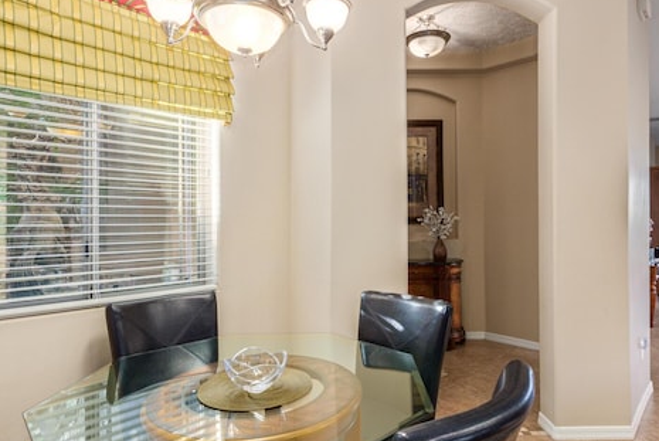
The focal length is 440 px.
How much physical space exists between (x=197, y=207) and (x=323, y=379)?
1.29 m

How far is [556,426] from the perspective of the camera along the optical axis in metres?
2.49

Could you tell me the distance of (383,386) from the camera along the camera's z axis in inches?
62.0

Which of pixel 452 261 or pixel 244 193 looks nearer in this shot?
pixel 244 193

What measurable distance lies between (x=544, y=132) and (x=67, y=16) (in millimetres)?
2488

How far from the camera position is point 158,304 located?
2045 mm

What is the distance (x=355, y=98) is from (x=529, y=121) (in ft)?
7.96

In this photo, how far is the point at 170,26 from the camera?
1.56m

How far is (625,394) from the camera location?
2.46 meters

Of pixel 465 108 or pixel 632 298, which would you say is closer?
pixel 632 298

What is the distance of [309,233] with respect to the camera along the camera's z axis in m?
2.54

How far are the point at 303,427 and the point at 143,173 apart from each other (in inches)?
61.8

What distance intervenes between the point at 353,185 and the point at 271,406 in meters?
1.39

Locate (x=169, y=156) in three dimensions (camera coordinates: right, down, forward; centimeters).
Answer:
(-83, -33, 232)

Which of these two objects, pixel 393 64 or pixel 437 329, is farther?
pixel 393 64

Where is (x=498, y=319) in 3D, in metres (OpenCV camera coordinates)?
(1.69, 1.00, 4.40)

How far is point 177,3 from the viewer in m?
1.54

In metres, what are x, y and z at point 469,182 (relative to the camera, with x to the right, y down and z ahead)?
(1.44, -0.39, 4.51)

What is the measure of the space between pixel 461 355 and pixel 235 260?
248 cm

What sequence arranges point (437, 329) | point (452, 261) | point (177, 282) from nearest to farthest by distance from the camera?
point (437, 329)
point (177, 282)
point (452, 261)

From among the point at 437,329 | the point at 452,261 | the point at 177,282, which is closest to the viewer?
the point at 437,329

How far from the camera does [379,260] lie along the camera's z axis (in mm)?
2490

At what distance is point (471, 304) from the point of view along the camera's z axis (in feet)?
14.8
